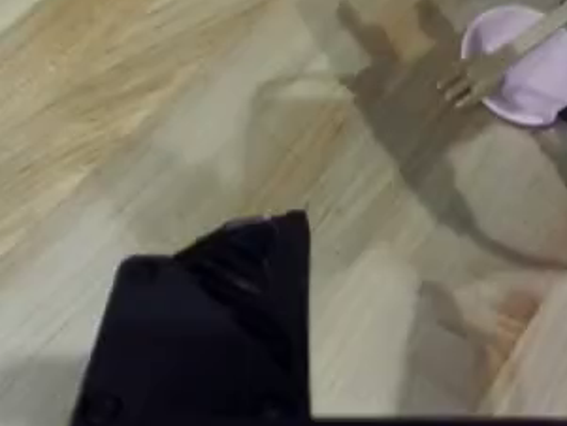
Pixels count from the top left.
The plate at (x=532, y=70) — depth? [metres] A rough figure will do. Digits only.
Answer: 0.41
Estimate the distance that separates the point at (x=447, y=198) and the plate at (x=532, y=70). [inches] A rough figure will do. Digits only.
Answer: 4
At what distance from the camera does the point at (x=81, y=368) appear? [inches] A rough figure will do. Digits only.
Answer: 13
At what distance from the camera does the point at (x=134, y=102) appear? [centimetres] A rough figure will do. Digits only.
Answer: 37
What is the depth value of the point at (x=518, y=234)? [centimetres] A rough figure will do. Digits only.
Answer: 38
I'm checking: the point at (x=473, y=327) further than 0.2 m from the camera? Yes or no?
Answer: Yes
